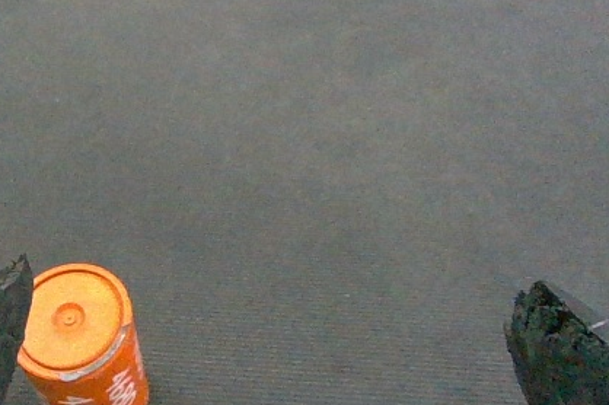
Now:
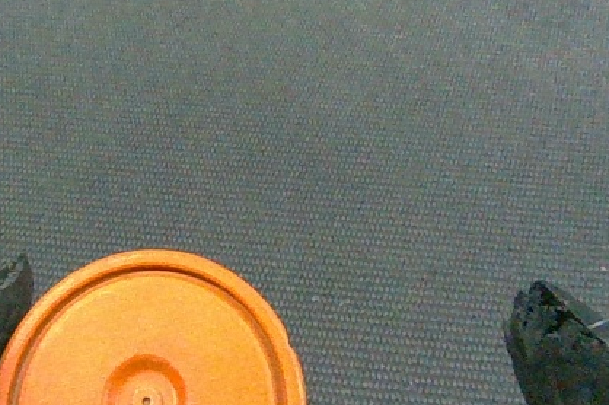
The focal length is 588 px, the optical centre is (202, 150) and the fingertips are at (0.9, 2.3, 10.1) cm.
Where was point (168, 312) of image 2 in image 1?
[79, 286]
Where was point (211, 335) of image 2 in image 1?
[96, 293]
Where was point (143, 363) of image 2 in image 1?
[68, 305]
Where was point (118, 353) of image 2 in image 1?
[58, 301]
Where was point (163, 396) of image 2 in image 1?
[76, 316]
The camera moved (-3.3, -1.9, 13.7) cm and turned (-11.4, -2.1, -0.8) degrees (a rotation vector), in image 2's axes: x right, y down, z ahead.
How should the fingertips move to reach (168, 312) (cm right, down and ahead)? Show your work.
Same point in image 1: (79, 286)
Lens distortion: small
With the camera's turn undone = (79, 286) rotated by (11.4, 2.1, 0.8) degrees = (103, 165)
Disparity in y = 165 - 312 = -147 px
Pixels from centre = 165 - 150 = 15 px
Depth = (focal length * move down - pixels from centre * move ahead) / disparity = (588 * (-1.9) - 15 * 13.7) / (-147) = (-1117.2 - 205.5) / (-147) = -1322.7 / (-147) = 9.0 cm
Right of the camera = (x - centre x) * depth / focal length = (168 - 202) * 9.0 / 588 = -0.5 cm
Down from the camera = (y - centre y) * depth / focal length = (312 - 150) * 9.0 / 588 = 2.5 cm
Offset = (right, down, depth) - fingertips = (-0.5, 2.5, 9.0) - (0.9, 2.3, 10.1) = (-1.4, 0.2, -1.1) cm
If I closed now, would that point be between the fingertips? yes
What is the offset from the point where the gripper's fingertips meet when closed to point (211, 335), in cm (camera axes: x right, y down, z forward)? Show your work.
Same point in image 1: (96, 293)
Lens distortion: small
With the camera's turn undone = (96, 293) rotated by (11.4, 2.1, 0.8) degrees = (120, 172)
Disparity in y = 172 - 335 = -163 px
Pixels from centre = 172 - 150 = 22 px
Depth = (focal length * move down - pixels from centre * move ahead) / disparity = (588 * (-1.9) - 22 * 13.7) / (-163) = (-1117.2 - 301.4) / (-163) = -1418.6 / (-163) = 8.7 cm
Right of the camera = (x - centre x) * depth / focal length = (211 - 202) * 8.7 / 588 = 0.1 cm
Down from the camera = (y - centre y) * depth / focal length = (335 - 150) * 8.7 / 588 = 2.7 cm
Offset = (right, down, depth) - fingertips = (0.1, 2.7, 8.7) - (0.9, 2.3, 10.1) = (-0.8, 0.4, -1.4) cm
If I closed now, would that point be between the fingertips? yes
